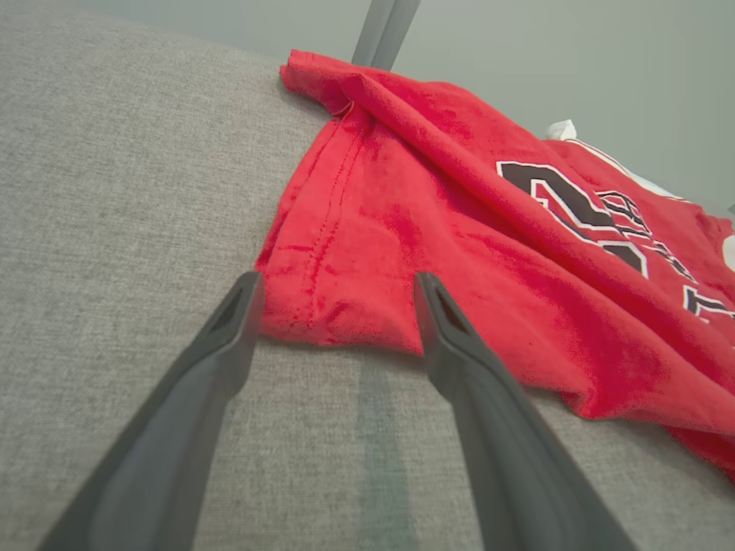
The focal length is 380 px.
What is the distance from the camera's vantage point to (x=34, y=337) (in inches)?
3.49

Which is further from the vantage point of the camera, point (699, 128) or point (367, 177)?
point (699, 128)

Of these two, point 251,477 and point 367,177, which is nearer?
point 251,477

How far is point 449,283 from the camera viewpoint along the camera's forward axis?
0.145 metres

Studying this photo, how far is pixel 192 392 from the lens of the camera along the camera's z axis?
0.067 metres

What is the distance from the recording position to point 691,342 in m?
0.171

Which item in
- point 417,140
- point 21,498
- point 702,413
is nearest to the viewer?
point 21,498

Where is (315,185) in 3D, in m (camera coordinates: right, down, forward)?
(-0.023, -0.039, 0.160)

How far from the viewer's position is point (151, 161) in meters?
0.142

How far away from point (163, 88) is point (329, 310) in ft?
0.513

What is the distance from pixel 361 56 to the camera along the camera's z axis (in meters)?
0.564

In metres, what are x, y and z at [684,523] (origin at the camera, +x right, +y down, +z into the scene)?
(0.113, 0.088, 0.139)

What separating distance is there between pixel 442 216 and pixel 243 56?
199mm

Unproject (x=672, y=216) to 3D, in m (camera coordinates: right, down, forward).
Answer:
(0.246, -0.048, 0.319)

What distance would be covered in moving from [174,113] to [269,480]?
16.7cm

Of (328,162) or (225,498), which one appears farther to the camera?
(328,162)

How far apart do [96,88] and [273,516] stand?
0.642ft

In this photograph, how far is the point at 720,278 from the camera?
0.273 meters

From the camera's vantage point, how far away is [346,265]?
13.5 cm

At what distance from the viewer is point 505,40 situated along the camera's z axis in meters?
0.593

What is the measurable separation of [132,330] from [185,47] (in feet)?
0.721

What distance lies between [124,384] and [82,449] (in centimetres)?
1.7

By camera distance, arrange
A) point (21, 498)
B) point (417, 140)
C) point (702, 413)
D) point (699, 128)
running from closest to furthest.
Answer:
point (21, 498)
point (702, 413)
point (417, 140)
point (699, 128)
